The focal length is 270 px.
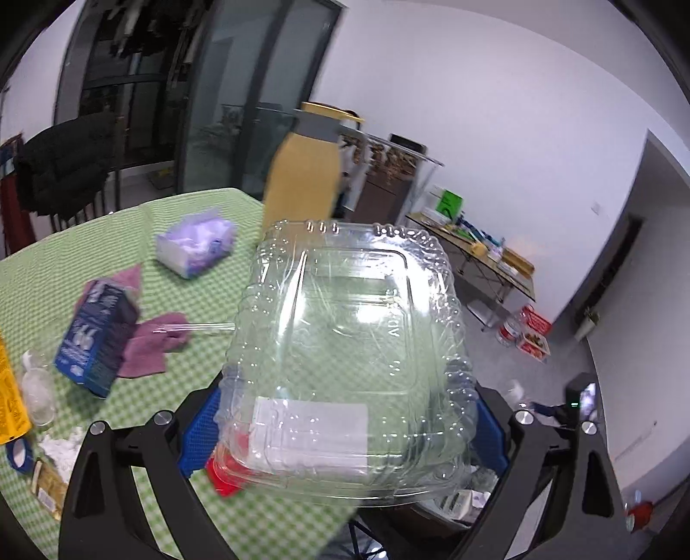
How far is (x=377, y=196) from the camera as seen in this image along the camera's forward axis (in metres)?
2.197

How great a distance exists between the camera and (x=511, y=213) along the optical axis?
183.6 cm

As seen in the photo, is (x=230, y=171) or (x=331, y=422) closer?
(x=331, y=422)

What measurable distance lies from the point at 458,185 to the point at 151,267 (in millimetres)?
2316

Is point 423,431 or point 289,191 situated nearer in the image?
point 423,431

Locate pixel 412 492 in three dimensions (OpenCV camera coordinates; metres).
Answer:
(0.026, 0.076, 0.077)

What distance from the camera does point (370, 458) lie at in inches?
2.82

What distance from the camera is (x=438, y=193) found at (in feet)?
7.082

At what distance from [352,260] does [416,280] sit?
0.100ft

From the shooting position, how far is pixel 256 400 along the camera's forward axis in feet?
0.268

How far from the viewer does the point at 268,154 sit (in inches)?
90.51

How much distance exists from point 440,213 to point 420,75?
4.558ft

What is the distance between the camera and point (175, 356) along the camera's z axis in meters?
0.292

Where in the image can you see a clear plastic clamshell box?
(345, 358)

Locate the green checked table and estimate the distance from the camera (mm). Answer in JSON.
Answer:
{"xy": [173, 379], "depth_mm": 266}

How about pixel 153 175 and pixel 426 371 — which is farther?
pixel 153 175

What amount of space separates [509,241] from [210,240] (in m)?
2.275

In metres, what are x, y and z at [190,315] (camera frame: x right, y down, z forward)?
(-0.229, 0.036, 0.350)

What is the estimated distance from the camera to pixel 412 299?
10.9cm
